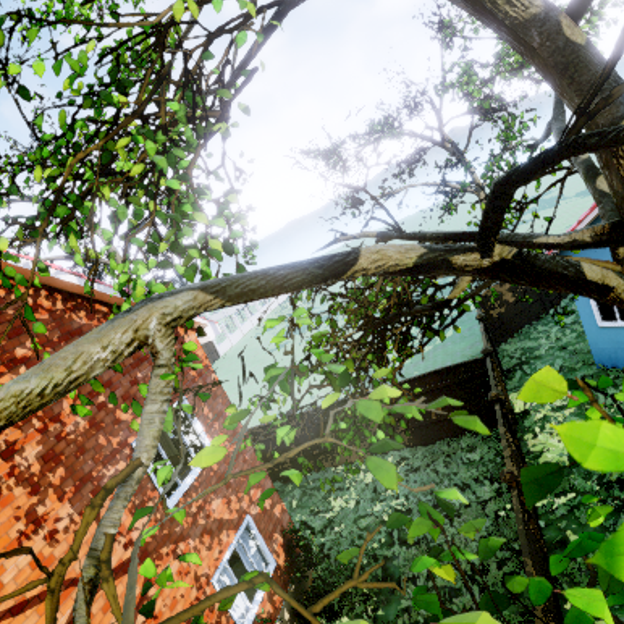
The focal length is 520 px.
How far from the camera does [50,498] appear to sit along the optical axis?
675 centimetres

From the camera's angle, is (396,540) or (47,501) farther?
(396,540)

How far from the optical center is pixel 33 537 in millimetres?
6293

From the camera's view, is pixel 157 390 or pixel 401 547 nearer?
pixel 157 390

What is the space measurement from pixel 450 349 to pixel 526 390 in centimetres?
2363

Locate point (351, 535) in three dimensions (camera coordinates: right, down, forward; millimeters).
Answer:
(1039, 6053, 13407)

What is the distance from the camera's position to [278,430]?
8.05ft

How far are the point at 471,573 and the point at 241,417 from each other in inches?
417

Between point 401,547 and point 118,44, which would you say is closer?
point 118,44

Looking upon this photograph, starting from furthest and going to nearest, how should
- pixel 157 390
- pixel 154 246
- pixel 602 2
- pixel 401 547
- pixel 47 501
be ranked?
pixel 401 547
pixel 602 2
pixel 47 501
pixel 154 246
pixel 157 390

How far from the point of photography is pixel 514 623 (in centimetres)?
903

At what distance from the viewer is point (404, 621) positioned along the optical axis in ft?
32.8

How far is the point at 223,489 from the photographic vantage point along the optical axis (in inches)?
410

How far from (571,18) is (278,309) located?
5740 cm

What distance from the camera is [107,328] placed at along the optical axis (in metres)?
2.45

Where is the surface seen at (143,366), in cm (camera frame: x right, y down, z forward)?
(-322, 107, 957)

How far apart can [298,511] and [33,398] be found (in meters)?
14.7

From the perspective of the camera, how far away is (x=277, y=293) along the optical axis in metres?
3.10

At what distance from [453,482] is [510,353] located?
825 cm

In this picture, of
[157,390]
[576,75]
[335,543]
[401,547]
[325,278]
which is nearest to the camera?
[157,390]

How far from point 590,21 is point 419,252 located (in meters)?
8.67

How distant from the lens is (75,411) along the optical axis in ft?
12.2

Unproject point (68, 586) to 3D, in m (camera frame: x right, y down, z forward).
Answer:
(-3.29, 3.72, 6.46)
